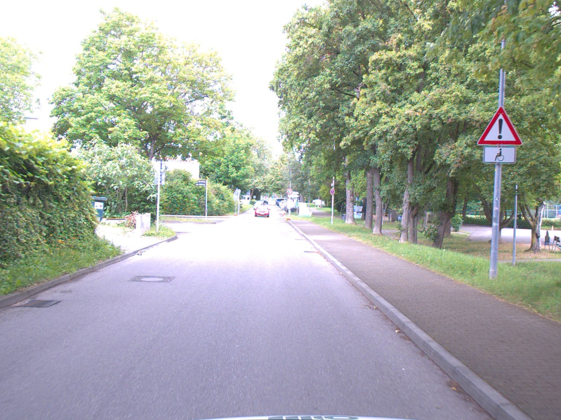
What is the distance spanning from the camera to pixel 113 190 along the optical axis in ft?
91.8

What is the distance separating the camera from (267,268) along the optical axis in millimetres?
13668

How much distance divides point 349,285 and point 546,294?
371 cm

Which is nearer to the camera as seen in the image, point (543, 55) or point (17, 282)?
point (543, 55)

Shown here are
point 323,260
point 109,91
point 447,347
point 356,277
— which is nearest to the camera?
point 447,347

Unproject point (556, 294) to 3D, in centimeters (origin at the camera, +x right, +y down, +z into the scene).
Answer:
(412, 121, 843)

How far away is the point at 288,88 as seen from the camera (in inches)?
1042

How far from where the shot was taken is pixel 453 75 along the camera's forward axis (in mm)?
18970

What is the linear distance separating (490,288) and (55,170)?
8933mm

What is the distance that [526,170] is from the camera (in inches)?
661

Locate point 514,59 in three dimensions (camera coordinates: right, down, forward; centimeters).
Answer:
(340, -209, 822)

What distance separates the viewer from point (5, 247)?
9925mm

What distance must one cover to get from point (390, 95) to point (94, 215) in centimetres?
1357

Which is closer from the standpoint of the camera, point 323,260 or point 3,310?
point 3,310

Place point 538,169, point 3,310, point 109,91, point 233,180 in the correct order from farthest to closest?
1. point 233,180
2. point 109,91
3. point 538,169
4. point 3,310

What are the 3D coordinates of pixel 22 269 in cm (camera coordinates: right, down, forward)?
(-443, 97, 976)

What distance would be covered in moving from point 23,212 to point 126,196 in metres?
18.0

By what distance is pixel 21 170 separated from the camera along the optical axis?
11338 mm

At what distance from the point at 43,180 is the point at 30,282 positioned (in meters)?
2.77

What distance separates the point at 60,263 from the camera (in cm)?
1103

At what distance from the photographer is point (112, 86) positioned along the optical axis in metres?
35.7

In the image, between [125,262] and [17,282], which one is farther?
[125,262]

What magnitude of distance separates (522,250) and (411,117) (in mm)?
15448
